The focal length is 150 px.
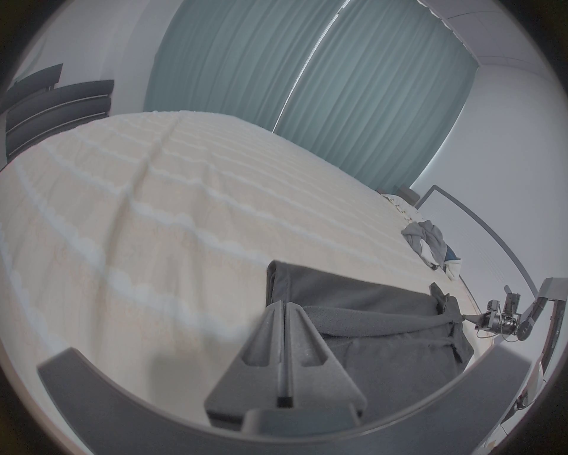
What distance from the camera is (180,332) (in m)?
0.08

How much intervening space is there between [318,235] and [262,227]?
9.7 cm

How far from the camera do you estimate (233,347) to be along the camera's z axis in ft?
0.29

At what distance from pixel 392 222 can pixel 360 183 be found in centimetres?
54.4

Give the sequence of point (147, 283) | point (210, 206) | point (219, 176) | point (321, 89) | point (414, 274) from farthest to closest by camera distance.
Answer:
1. point (321, 89)
2. point (414, 274)
3. point (219, 176)
4. point (210, 206)
5. point (147, 283)

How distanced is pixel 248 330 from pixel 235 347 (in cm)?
1.7

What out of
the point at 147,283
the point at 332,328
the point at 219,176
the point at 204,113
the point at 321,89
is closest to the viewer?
the point at 147,283

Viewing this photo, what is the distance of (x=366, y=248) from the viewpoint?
29.7cm

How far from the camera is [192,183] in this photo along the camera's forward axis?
0.631 ft

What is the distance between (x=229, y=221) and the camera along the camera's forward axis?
180mm

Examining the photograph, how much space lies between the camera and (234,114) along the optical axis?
1.27 m

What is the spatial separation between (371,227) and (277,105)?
142.0 cm

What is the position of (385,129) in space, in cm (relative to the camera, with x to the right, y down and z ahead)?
(102.7, -97.1, 119.1)

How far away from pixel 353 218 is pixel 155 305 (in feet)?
1.38

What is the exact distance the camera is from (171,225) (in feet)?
0.43

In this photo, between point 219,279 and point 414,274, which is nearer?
point 219,279

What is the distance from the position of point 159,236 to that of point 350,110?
1682 millimetres

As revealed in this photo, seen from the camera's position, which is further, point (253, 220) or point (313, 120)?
point (313, 120)

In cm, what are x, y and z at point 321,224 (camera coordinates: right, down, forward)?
(7.2, -0.5, 27.9)

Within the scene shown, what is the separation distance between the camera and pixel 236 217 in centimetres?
19.0

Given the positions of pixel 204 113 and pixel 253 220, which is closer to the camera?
pixel 253 220

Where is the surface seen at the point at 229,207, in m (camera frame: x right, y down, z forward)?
(-0.071, -0.026, 0.197)

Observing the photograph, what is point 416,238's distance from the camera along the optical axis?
1.739 feet
